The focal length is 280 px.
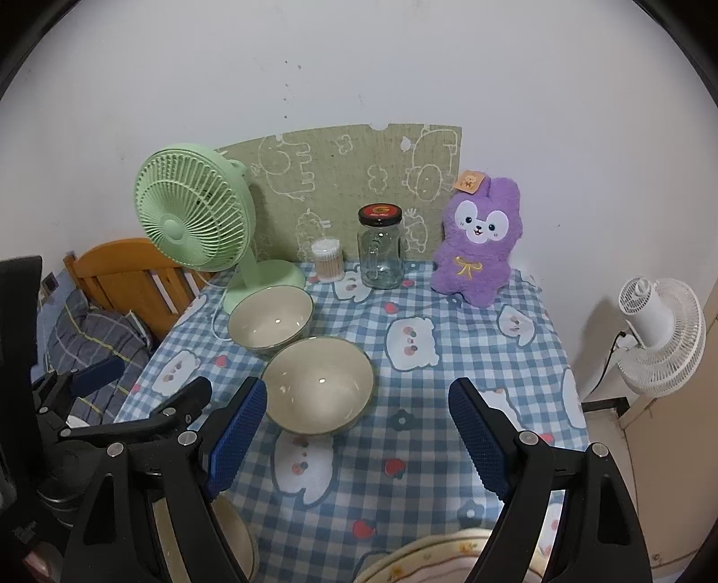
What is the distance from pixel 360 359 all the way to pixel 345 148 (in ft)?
1.177

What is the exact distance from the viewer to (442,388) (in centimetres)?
33.7

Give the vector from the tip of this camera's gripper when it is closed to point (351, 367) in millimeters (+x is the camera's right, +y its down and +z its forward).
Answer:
(-8, 31, 185)

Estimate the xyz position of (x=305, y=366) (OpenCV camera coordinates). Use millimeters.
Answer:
(-62, 71, 328)

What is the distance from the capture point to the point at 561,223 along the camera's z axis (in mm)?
429

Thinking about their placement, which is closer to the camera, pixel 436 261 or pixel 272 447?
pixel 272 447

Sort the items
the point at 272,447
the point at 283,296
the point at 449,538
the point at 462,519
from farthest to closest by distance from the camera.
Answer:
the point at 283,296 → the point at 272,447 → the point at 462,519 → the point at 449,538

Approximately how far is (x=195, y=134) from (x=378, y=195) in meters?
0.409

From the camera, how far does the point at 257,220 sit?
547 millimetres

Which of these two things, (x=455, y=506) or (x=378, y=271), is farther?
(x=378, y=271)

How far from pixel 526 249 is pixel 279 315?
0.493 meters

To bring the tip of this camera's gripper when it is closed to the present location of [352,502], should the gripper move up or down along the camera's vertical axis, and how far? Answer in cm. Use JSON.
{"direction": "down", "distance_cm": 16.6}

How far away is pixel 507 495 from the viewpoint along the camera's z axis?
0.057 m

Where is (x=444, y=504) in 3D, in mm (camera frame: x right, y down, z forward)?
(92, 204, 223)

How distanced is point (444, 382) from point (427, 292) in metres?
0.189

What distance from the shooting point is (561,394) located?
293 mm

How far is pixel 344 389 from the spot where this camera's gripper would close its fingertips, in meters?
0.201

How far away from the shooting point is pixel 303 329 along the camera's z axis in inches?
13.56

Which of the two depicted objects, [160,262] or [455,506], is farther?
[160,262]

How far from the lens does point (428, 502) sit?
0.749 ft

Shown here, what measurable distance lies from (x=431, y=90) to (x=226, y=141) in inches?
15.39

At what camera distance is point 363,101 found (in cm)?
36.4

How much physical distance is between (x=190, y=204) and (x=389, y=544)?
0.444 m

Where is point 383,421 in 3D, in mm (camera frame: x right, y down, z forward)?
(32, 135, 312)

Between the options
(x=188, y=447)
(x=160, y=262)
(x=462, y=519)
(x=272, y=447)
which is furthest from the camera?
(x=160, y=262)

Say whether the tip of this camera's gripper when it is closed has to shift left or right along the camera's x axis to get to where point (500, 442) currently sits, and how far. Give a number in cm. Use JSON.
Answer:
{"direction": "right", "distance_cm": 4.4}

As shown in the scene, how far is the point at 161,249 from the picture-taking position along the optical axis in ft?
1.139
